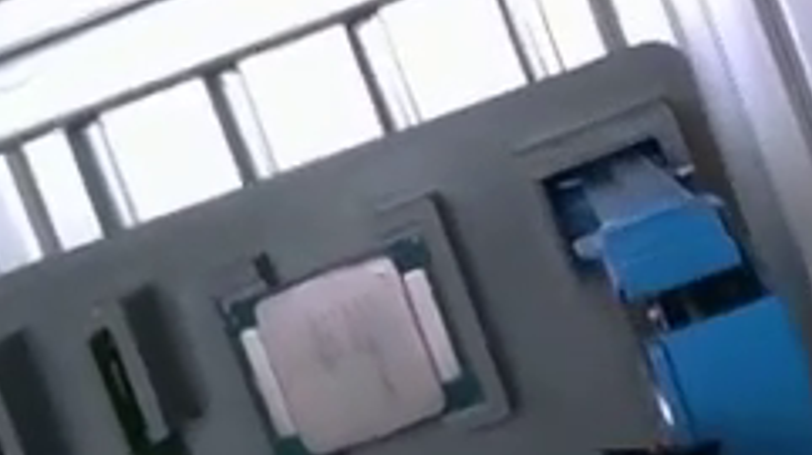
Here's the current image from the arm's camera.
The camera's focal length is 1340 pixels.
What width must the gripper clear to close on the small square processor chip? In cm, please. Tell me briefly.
The small square processor chip is approximately 5.0 cm in width.

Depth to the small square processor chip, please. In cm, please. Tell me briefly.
The camera is separated from the small square processor chip by 32.6 cm.

